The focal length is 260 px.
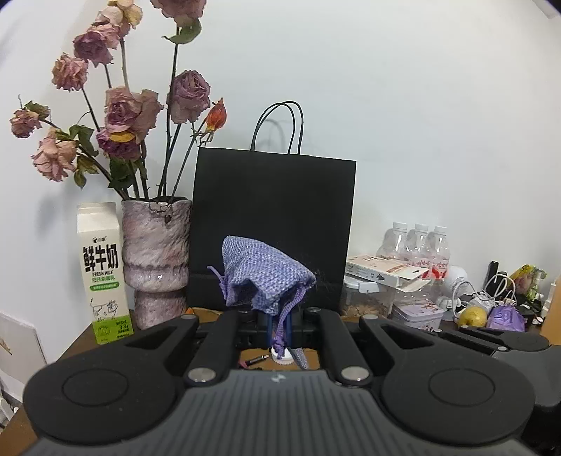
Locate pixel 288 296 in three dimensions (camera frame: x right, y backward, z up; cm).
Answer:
(0.4, -11.9, -2.9)

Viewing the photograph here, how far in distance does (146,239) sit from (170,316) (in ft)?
0.480

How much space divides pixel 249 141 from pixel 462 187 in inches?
21.12

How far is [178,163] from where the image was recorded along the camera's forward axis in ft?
1.537

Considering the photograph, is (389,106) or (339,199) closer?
(339,199)

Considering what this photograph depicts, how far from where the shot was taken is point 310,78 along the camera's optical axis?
46.8 centimetres

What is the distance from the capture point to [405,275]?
1.309 feet

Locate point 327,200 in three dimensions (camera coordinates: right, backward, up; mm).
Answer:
(74, -396, 51)

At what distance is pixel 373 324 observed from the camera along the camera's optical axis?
0.088 meters

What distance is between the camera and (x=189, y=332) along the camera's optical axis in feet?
0.279

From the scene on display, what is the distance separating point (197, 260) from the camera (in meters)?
0.397

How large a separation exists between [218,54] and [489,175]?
2.494 feet

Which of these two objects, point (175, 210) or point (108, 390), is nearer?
point (108, 390)

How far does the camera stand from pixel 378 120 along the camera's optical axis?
498 mm

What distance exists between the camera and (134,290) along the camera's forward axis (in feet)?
1.344

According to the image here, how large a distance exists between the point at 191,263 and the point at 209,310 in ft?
0.268

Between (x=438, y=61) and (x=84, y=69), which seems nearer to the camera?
(x=84, y=69)

